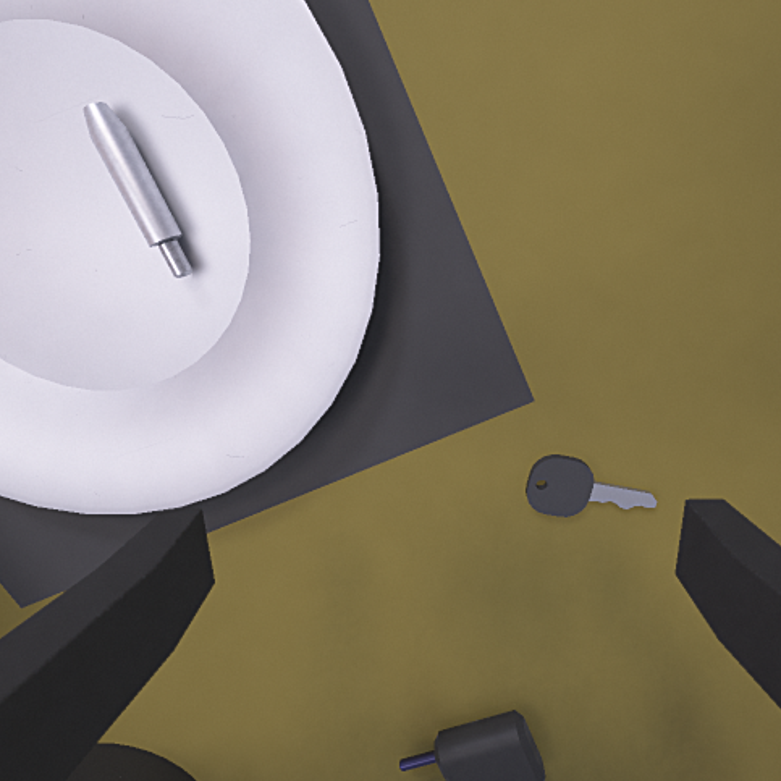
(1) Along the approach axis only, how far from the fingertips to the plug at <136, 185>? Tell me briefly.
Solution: Approx. 6.7 centimetres.
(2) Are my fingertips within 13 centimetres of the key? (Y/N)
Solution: Y
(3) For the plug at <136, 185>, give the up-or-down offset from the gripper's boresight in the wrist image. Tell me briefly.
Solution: Around 6.8 centimetres up, I think.
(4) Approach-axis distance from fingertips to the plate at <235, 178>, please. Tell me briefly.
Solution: Looks like 7.6 centimetres.
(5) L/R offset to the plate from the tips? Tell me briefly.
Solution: About 6.1 centimetres to the left.
